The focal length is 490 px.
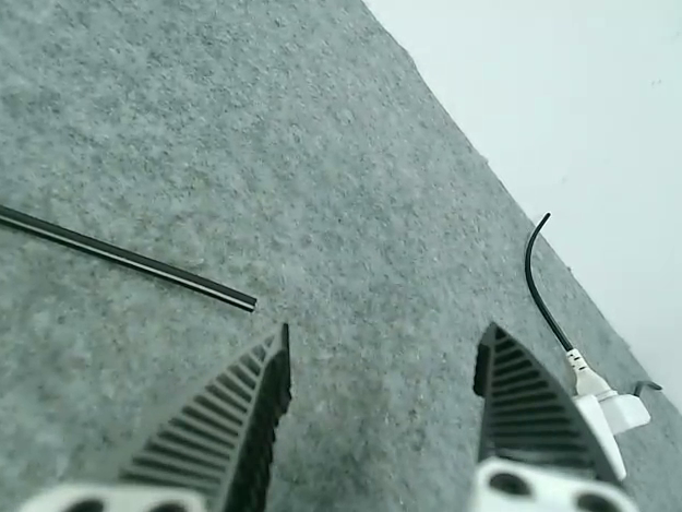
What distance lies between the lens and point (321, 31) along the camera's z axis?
33.2cm

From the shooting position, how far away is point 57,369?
146 millimetres

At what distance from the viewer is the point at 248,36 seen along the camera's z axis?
0.275m

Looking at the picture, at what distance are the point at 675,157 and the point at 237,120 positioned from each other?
1.099 feet

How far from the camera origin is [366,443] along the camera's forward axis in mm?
209

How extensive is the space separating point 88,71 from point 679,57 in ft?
1.228

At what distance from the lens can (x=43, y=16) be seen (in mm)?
193

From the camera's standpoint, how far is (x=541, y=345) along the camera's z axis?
356 mm

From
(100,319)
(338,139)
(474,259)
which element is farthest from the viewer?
(474,259)

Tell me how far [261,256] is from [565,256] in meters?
0.339

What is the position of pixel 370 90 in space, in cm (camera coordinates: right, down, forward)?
(2.1, -11.6, 34.4)

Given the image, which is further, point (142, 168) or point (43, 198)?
point (142, 168)

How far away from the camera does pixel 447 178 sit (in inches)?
14.56

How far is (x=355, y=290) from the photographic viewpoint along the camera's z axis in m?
0.245

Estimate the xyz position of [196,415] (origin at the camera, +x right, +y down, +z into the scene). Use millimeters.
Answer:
(-26, 28, 88)

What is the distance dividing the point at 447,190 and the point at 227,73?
18.1 cm

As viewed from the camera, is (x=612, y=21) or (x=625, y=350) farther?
(x=625, y=350)

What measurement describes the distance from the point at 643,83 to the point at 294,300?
31.7 cm

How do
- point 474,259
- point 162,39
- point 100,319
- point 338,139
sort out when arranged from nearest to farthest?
point 100,319 → point 162,39 → point 338,139 → point 474,259

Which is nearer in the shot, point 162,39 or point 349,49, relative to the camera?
point 162,39

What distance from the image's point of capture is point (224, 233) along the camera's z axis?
0.206m

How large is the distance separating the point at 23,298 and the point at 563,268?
42.3 centimetres

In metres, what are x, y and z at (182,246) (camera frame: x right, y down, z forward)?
(-0.061, -0.004, 0.190)
